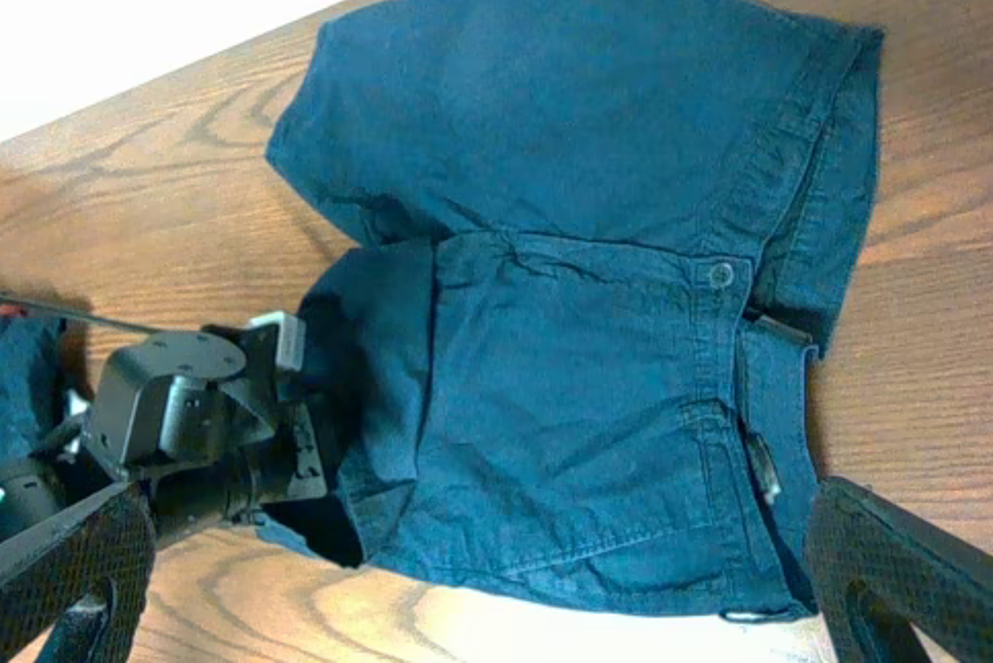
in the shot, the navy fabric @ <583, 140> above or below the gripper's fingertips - Above.
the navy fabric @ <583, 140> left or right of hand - Right.
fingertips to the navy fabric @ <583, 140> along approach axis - 42.5 cm.
